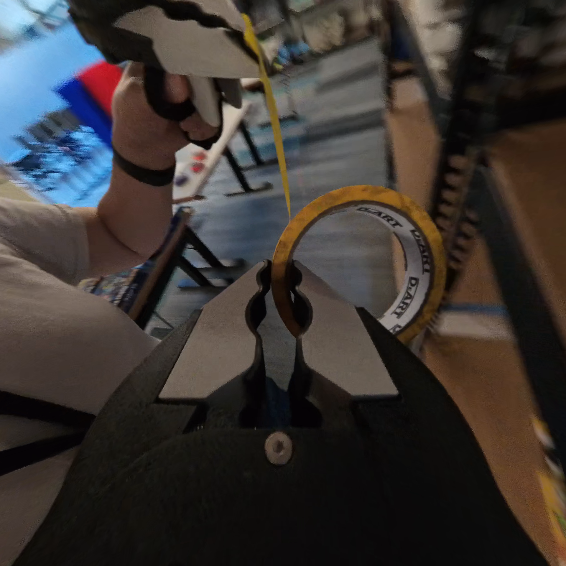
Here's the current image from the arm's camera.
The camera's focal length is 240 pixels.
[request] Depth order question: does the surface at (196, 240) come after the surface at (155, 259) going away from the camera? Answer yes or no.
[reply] Yes.
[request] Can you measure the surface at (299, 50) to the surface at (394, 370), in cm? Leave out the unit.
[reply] 593
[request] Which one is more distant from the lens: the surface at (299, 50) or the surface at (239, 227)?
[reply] surface at (299, 50)
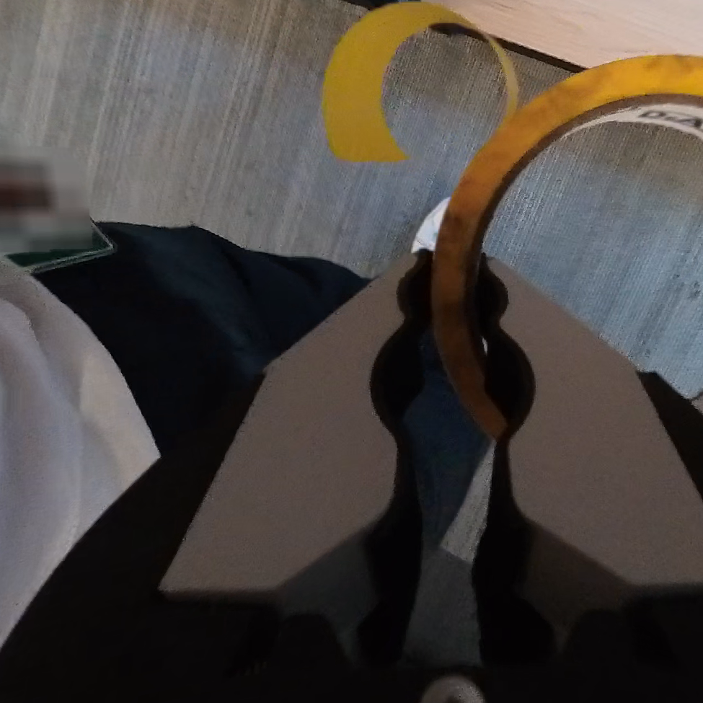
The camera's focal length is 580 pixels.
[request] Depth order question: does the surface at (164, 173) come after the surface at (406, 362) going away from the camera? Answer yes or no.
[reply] Yes.
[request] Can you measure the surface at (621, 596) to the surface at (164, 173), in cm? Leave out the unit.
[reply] 141
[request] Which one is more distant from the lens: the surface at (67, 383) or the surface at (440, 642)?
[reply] surface at (440, 642)
